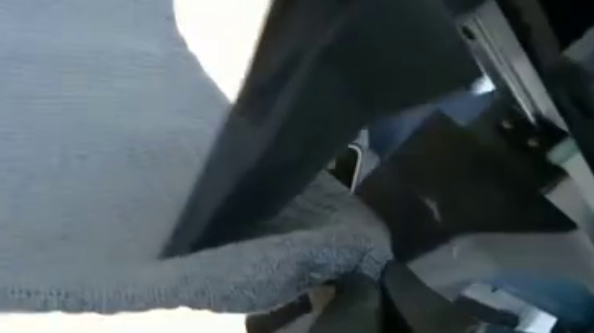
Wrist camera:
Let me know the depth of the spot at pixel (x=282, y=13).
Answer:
4.4 in.
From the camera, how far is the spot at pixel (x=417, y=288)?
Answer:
3.5 in.
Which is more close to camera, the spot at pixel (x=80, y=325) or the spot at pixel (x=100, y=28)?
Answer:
The spot at pixel (x=100, y=28).
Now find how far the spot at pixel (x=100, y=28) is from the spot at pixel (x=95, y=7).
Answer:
0.3 in.
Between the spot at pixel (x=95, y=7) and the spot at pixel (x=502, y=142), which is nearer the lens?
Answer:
The spot at pixel (x=502, y=142).
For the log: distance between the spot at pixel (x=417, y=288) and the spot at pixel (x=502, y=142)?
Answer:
2.2 in.
